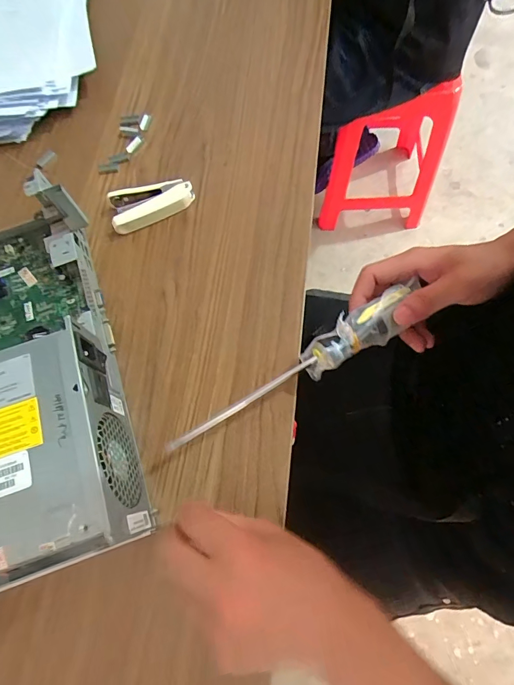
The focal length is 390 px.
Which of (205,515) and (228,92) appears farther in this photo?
(228,92)

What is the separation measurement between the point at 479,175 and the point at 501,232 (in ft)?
0.766

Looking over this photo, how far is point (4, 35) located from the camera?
21.21 inches

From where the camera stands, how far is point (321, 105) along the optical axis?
1.574ft

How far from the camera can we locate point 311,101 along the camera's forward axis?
0.486 meters

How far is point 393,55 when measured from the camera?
2.418 ft

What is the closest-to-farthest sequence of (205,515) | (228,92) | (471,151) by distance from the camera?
1. (205,515)
2. (228,92)
3. (471,151)

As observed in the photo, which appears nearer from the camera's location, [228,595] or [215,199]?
[228,595]

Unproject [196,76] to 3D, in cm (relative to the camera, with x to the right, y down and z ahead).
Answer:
(-8.0, -34.9, 50.8)

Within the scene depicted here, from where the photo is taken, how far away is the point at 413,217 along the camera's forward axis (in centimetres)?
119.7

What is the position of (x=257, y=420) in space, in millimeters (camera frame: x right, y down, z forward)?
(0, 69, 341)

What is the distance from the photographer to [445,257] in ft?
1.077

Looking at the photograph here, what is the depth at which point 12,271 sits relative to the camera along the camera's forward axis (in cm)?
40.0

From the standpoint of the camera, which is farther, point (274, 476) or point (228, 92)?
point (228, 92)

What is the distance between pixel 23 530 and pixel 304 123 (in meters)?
0.490

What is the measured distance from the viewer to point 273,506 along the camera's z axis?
316 mm

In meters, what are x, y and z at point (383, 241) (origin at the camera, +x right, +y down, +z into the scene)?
(0.392, -0.314, 1.205)

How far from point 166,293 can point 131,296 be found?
0.114 feet

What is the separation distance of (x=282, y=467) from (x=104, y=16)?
24.22 inches

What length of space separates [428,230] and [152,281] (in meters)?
1.060

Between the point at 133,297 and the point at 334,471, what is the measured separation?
0.915 ft

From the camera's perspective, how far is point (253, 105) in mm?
483

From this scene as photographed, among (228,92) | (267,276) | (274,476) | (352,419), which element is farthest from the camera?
(228,92)
